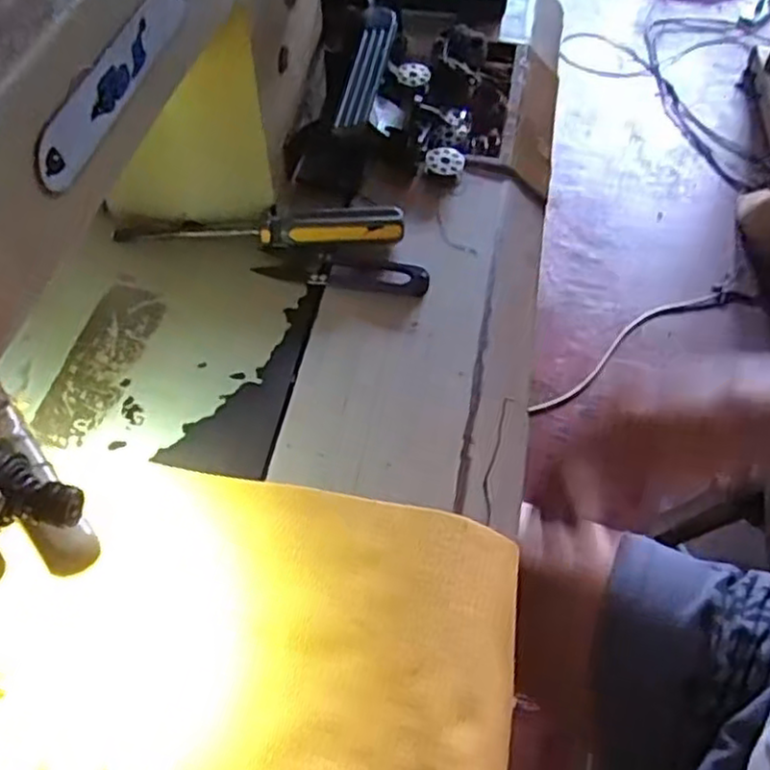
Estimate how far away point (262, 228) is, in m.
0.41
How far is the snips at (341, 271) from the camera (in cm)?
41.7
